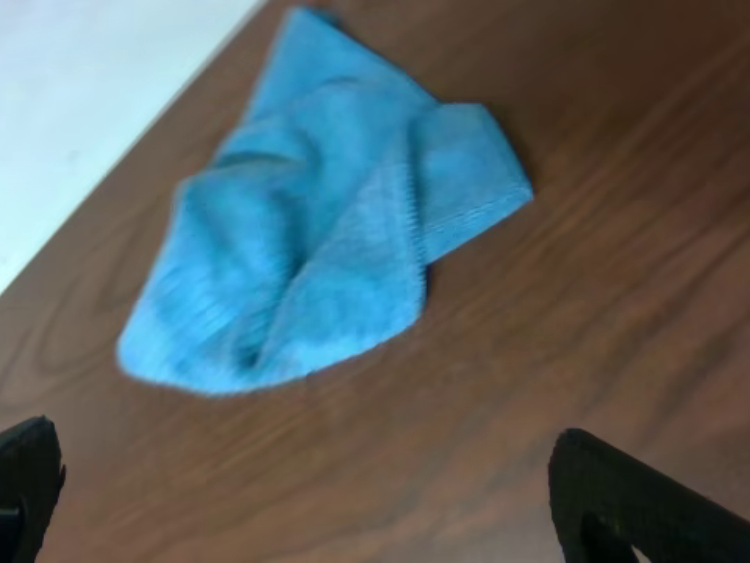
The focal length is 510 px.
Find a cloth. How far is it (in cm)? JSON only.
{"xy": [363, 174], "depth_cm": 27.6}
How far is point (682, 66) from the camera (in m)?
0.202
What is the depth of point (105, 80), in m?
0.397
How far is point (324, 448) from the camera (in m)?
0.275
